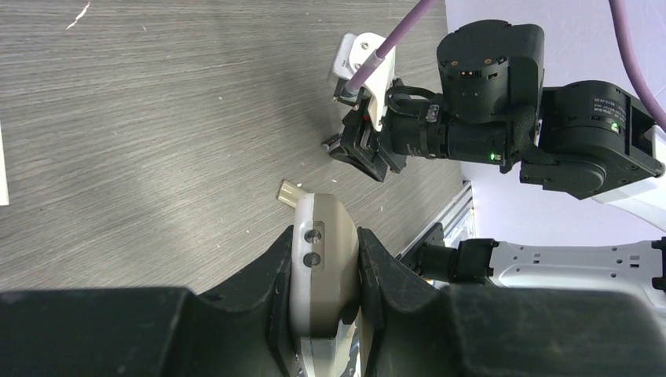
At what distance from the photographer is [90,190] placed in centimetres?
23.9

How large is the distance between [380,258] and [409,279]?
0.65 inches

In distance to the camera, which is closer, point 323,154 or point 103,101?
point 103,101

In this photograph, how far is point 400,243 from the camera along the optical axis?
1.917ft

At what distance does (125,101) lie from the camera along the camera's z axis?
0.832 ft

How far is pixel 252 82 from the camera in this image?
341 mm

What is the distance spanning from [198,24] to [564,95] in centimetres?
31.3

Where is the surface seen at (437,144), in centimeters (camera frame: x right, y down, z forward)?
(9.5, -4.1, 31.0)

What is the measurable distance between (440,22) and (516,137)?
0.520 meters

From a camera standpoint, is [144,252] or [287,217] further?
[287,217]

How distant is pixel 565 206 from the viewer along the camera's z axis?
2.412ft

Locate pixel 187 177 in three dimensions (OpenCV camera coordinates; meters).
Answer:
(-0.126, -0.010, 0.293)

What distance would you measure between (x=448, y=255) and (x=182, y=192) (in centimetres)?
46.0

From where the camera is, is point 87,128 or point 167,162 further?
point 167,162

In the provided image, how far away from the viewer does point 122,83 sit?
0.825 ft

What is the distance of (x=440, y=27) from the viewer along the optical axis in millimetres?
686

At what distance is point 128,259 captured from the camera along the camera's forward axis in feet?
0.850

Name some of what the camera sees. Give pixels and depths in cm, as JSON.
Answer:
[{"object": "beige remote control", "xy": [322, 267], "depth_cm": 9.9}]
